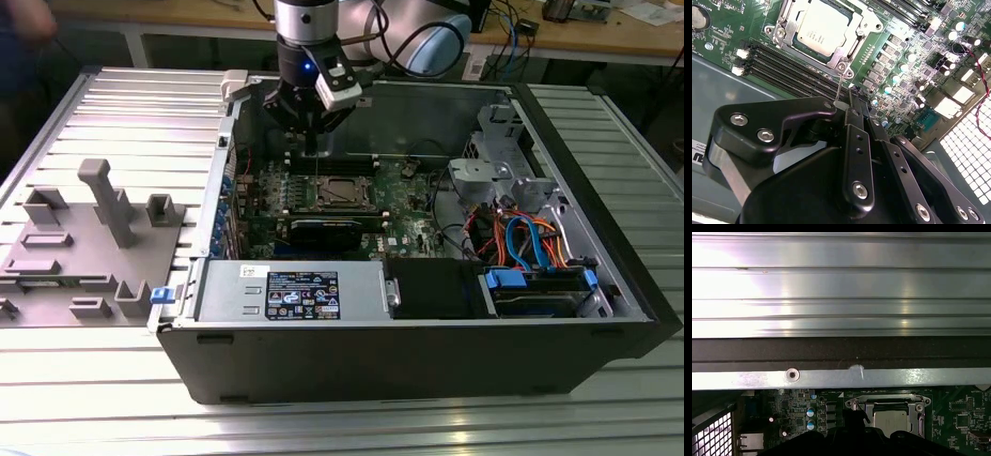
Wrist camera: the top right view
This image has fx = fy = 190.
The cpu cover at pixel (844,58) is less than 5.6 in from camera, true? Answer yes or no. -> no
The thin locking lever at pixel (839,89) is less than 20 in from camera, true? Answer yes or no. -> yes
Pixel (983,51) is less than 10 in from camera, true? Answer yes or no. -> yes
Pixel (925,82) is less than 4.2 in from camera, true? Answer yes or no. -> no
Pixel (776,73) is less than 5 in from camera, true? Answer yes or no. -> no
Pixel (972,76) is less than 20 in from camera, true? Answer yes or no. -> yes
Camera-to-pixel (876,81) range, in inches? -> about 8.2 in
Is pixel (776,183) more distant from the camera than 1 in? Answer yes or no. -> yes
